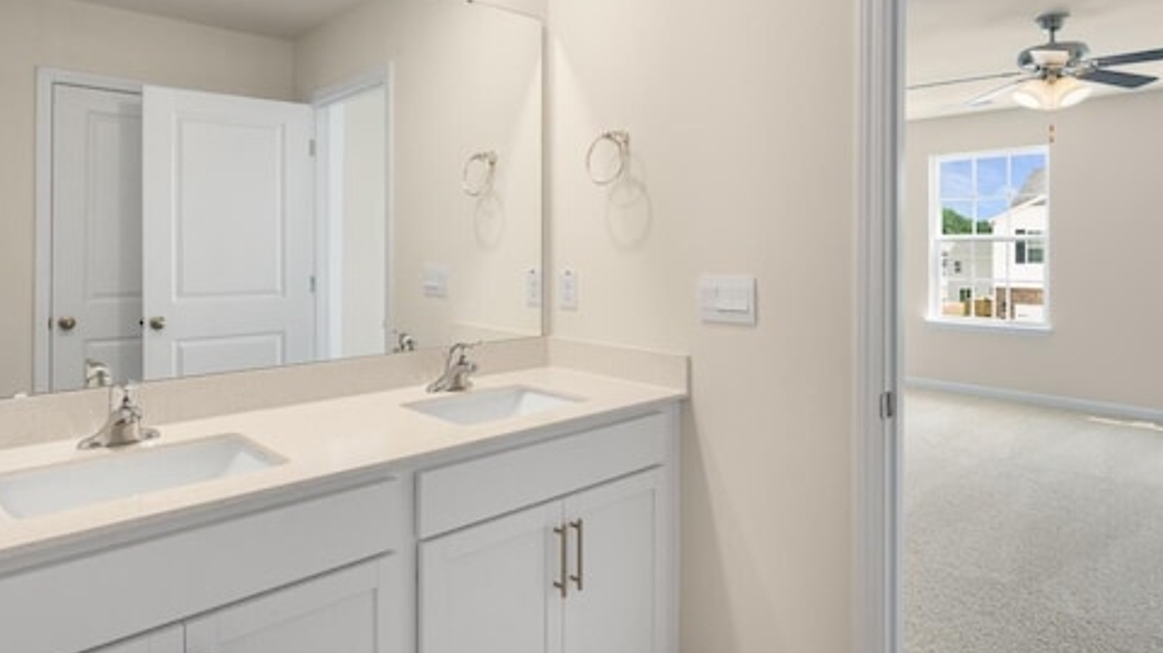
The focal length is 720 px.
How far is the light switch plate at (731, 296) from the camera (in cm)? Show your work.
Opposite edges: (699, 300), (757, 300)
Real size ≈ 15.7 cm
Size in pixels = 757 − 699 = 58 px
Distance from the camera = focal length × real size ÷ size in pixels = 720 × 15.7 ÷ 58 = 194.9 cm
